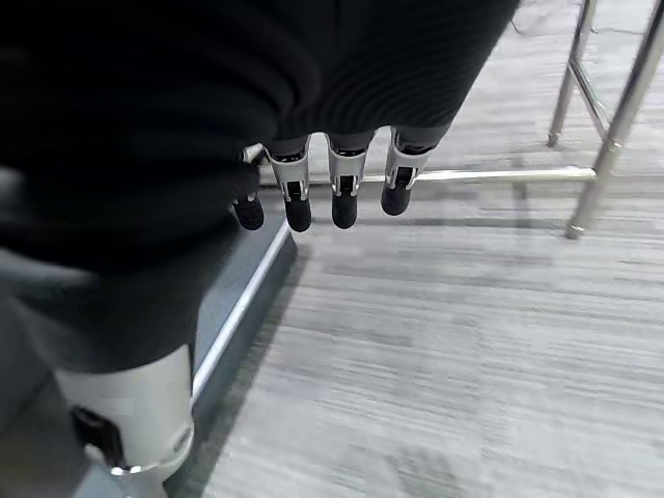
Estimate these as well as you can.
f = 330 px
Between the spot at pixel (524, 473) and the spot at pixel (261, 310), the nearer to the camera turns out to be the spot at pixel (524, 473).
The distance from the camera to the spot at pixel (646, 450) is 46.7 cm.
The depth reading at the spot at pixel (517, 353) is 61.0 cm.
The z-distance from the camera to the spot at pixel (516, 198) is 88.5 cm.
